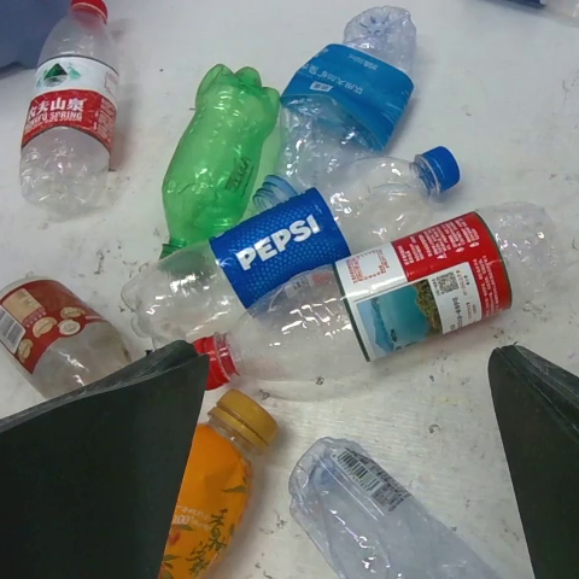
How far does the Pepsi bottle at (x=272, y=247) sit to either side of the jaws?
=> left: 48 mm
